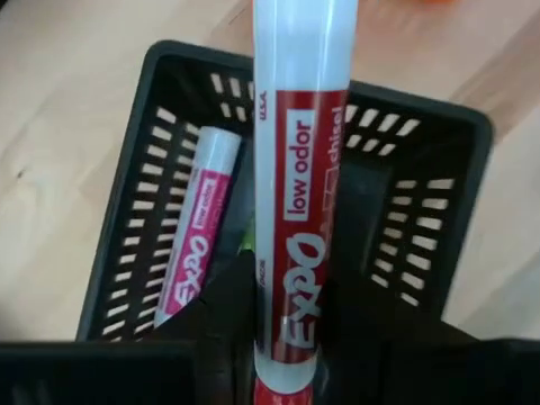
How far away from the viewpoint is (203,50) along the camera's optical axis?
12.0 centimetres

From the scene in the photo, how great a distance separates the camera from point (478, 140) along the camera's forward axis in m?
0.11

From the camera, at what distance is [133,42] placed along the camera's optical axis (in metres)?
0.18

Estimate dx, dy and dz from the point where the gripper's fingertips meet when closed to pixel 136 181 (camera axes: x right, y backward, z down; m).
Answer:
(-0.052, -0.017, -0.028)

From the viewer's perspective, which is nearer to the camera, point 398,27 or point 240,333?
point 240,333

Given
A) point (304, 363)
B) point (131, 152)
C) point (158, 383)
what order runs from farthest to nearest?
1. point (131, 152)
2. point (304, 363)
3. point (158, 383)

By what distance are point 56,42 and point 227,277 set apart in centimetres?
16.8

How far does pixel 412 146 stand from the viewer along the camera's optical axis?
141 mm

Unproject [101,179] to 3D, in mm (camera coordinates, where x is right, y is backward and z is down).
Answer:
(-83, -177, -11)

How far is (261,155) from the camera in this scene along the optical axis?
0.07 meters

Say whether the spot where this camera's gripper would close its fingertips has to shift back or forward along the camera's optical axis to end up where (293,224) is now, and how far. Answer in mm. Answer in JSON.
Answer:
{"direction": "back", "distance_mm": 38}

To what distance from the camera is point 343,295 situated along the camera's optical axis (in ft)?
0.25

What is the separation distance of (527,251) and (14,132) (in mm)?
251

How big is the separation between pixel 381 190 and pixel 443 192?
0.04 m

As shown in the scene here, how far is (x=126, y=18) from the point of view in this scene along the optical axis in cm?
17.6

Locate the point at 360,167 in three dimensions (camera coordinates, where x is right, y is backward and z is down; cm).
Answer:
(4.0, -16.5, -1.6)

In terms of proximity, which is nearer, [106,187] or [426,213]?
[426,213]

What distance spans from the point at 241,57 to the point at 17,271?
0.521 feet

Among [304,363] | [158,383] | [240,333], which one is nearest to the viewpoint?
[158,383]

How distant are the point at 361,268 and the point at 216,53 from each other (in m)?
0.11

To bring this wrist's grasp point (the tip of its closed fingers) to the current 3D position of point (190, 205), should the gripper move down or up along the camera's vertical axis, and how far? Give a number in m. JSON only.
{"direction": "up", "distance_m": 0.019}

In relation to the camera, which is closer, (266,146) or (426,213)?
(266,146)

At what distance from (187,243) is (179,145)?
1.63 inches

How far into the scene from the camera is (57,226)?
17.9 centimetres

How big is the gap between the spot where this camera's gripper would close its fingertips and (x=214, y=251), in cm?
6.3

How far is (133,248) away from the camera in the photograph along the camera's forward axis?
0.14m

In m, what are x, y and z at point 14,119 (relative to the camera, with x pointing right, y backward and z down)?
(-0.132, -0.180, -0.043)
